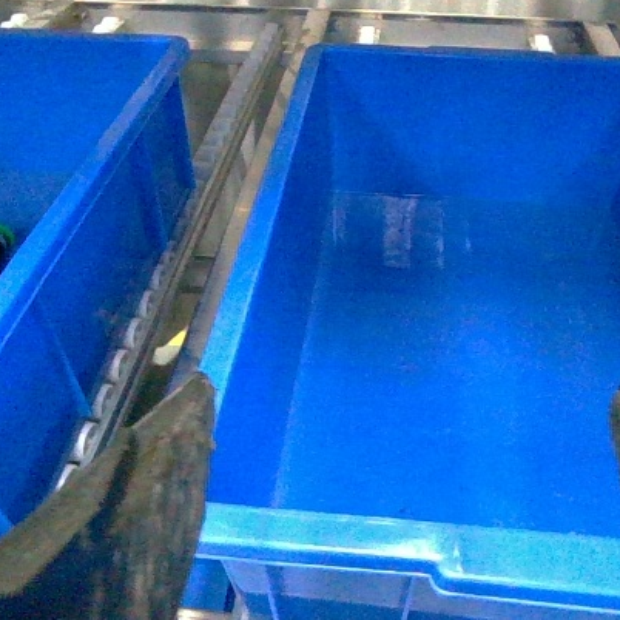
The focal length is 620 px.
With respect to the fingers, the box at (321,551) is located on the left.
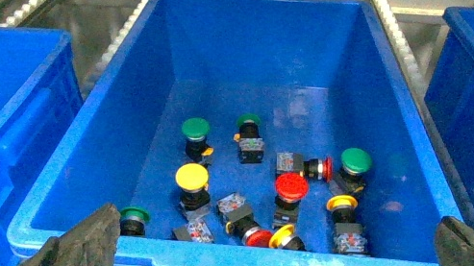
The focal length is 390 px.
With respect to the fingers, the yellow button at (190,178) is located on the left.
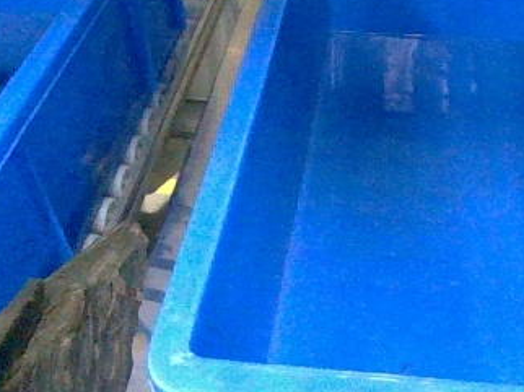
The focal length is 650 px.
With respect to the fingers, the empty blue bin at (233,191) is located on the left.
